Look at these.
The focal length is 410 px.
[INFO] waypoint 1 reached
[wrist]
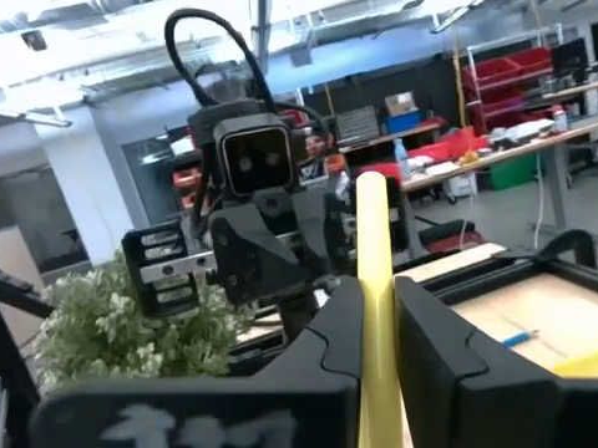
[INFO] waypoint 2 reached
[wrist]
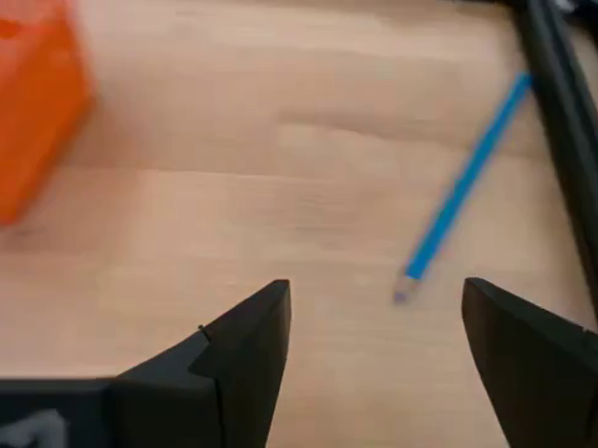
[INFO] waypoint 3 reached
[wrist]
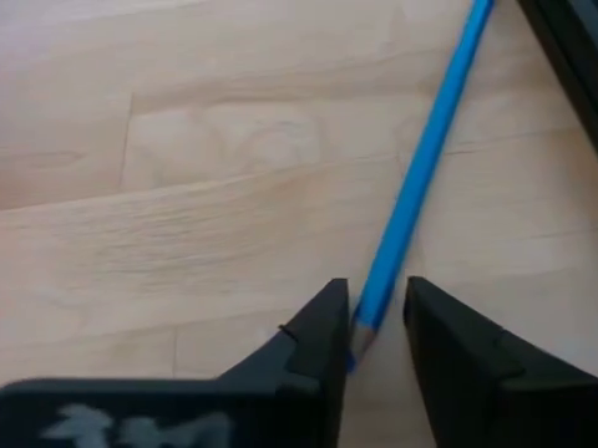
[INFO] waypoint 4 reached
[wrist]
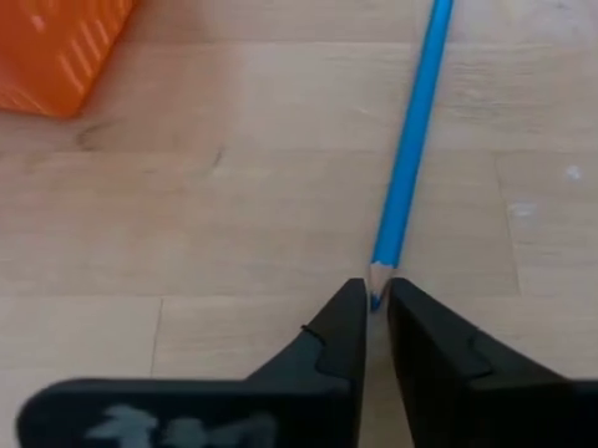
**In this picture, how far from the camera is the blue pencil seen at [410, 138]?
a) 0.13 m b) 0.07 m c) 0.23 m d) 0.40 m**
a)

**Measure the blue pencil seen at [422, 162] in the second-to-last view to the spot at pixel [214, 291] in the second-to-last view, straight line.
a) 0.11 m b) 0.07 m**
b)

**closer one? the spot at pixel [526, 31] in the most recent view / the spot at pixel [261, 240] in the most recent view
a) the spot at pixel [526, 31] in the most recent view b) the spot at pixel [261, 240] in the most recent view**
b)

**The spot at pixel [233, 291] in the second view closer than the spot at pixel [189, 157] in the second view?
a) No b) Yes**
b)

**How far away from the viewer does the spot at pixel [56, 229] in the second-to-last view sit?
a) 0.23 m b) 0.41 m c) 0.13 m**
c)

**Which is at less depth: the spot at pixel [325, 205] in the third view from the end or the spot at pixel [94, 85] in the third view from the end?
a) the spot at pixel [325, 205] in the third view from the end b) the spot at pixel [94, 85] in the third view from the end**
a)

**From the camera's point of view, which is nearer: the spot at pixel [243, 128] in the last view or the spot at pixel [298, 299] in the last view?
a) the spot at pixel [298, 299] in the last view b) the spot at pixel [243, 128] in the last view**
a)

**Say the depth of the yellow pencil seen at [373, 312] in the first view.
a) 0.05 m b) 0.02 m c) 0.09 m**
c)

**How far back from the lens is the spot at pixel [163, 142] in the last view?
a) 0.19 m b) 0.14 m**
b)

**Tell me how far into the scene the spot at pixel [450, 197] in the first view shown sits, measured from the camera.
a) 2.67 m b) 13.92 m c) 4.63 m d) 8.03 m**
c)

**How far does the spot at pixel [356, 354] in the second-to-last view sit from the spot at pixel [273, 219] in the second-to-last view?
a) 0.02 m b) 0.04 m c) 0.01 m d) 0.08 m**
b)

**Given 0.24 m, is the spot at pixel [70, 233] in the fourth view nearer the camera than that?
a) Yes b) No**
a)

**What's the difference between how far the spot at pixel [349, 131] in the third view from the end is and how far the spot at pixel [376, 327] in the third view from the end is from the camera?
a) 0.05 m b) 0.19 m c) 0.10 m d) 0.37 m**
a)

